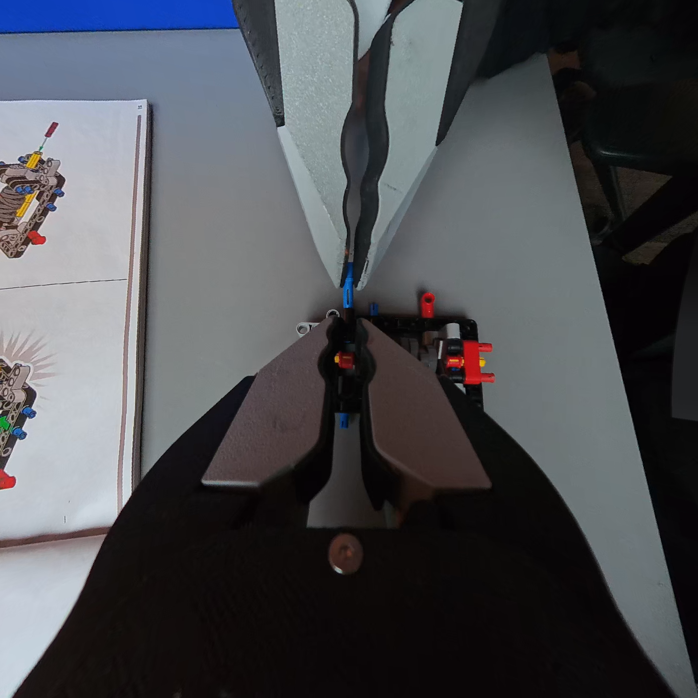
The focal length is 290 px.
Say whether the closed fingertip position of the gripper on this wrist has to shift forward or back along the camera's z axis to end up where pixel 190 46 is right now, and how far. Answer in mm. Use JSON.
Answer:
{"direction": "forward", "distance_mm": 65}

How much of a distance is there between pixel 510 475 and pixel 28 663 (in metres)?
0.205

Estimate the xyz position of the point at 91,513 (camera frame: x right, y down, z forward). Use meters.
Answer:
(-0.124, 0.079, 0.141)

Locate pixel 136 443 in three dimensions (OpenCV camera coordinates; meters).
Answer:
(-0.109, 0.049, 0.151)

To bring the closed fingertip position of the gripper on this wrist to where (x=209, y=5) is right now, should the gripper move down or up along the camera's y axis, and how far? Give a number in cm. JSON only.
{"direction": "up", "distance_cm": 23.0}

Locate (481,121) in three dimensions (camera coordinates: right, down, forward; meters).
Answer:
(0.101, -0.173, 0.223)

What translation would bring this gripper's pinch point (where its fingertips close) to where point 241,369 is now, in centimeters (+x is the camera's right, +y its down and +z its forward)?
(-6.1, 2.7, 1.4)

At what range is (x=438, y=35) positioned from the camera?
100mm

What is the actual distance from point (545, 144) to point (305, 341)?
0.251 meters

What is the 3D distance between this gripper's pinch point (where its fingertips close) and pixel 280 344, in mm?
46

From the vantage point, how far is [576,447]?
171mm

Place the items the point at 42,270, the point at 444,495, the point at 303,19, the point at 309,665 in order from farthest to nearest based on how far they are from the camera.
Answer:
the point at 42,270, the point at 303,19, the point at 444,495, the point at 309,665

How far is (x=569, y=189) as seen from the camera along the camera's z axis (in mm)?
214

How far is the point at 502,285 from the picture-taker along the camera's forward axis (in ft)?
0.630

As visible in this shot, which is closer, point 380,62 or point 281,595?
point 281,595

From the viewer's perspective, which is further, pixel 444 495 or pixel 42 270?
pixel 42 270

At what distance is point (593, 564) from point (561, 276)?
0.196 metres

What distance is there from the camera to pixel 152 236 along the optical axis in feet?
0.596

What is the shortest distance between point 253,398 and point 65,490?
5.26 inches

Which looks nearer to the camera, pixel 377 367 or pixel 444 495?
pixel 444 495

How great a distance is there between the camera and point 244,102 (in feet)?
0.687

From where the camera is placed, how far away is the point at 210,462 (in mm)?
69

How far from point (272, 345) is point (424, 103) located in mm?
130

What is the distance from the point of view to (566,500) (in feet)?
0.536

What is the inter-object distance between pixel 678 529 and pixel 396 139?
27.7 cm

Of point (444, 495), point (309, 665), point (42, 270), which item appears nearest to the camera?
point (309, 665)

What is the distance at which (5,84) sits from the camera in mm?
197
